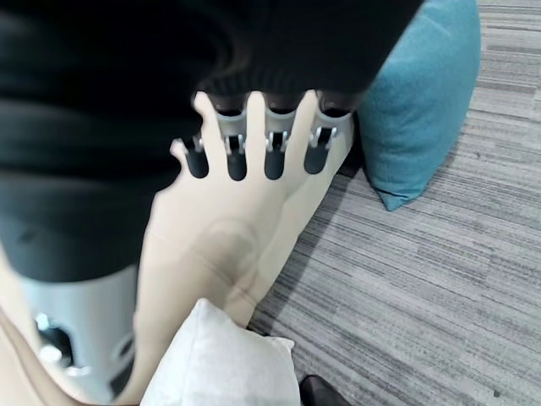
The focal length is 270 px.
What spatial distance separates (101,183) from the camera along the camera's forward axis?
54mm

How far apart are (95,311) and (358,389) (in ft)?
1.918

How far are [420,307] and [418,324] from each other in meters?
0.034

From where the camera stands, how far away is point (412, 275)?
57.3 cm

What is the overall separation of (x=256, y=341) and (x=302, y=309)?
0.303 metres

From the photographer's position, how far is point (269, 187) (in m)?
0.432

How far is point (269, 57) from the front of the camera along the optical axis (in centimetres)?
6.6

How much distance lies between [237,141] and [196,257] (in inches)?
9.74

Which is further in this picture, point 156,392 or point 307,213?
point 307,213

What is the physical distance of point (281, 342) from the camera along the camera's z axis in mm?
558

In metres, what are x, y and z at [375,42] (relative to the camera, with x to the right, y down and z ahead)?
(0.030, -0.044, 0.068)

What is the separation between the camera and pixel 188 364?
0.252 metres

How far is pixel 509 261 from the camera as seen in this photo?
1.754 feet

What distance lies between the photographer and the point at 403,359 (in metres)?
0.509

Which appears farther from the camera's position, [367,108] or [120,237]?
[367,108]

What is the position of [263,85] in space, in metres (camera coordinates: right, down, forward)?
(0.002, -0.037, 0.076)

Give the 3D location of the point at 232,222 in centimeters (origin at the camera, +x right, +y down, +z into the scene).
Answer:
(-3.9, 0.9, 40.2)

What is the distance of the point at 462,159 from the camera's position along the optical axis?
0.665 metres

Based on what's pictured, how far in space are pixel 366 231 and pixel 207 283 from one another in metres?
0.433

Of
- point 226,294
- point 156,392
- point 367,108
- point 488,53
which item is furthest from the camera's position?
point 488,53

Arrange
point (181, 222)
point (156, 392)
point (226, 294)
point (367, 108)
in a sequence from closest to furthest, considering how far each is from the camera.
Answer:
point (156, 392) < point (181, 222) < point (226, 294) < point (367, 108)

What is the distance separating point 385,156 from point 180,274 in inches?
18.87

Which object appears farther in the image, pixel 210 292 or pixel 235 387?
pixel 210 292
